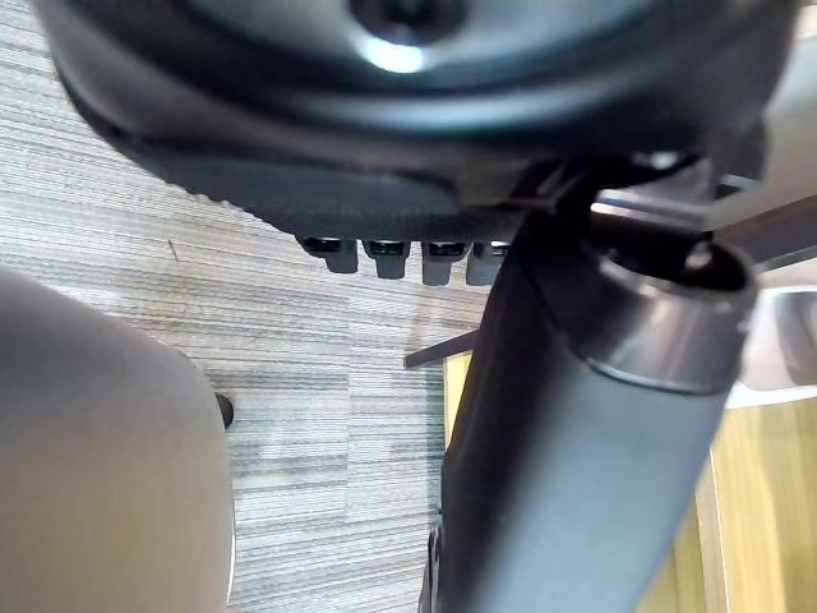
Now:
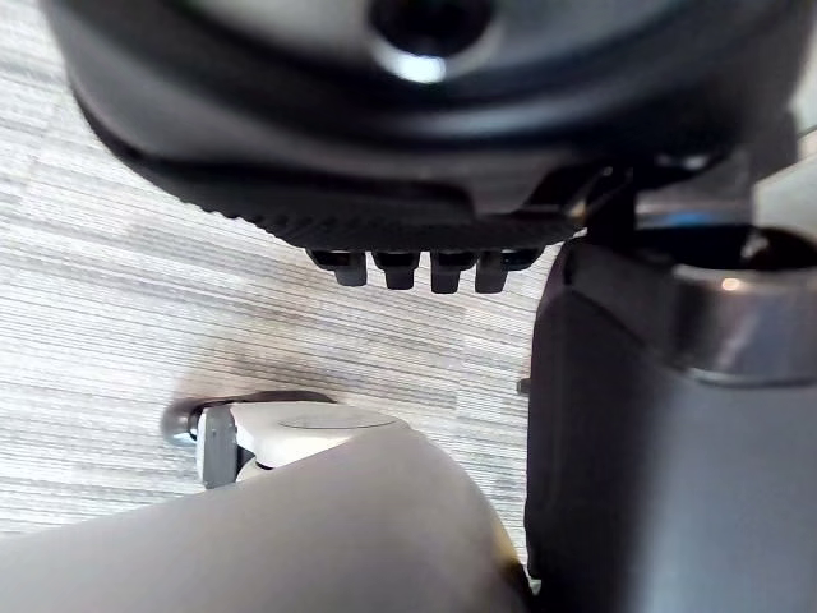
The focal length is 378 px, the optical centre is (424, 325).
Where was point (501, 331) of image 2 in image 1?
[384, 315]
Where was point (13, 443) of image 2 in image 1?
out of view
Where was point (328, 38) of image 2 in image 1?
moved
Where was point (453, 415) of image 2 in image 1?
[347, 395]
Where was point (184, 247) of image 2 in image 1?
[48, 271]
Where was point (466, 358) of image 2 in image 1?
[354, 343]
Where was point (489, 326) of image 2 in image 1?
[373, 311]
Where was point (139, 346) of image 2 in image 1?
hidden
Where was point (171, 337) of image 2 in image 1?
hidden
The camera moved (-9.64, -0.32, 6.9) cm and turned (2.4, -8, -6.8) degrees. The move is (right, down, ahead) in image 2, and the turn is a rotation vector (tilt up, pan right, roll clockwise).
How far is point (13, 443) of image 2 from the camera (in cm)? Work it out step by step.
In image 1: out of view, so can't triangulate
Depth ~ 37.6 cm
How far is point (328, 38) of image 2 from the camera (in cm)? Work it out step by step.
In image 1: it moved, so can't triangulate
Depth ~ 3.8 cm
